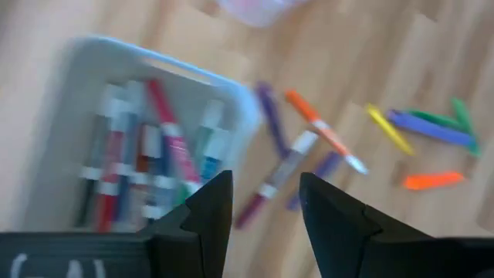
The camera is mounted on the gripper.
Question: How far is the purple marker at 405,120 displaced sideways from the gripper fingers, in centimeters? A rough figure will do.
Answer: 18 cm to the right

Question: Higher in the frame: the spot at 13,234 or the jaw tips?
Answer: the jaw tips

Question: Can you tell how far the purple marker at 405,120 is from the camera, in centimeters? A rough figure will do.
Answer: 31 cm

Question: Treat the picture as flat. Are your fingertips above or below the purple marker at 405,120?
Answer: below

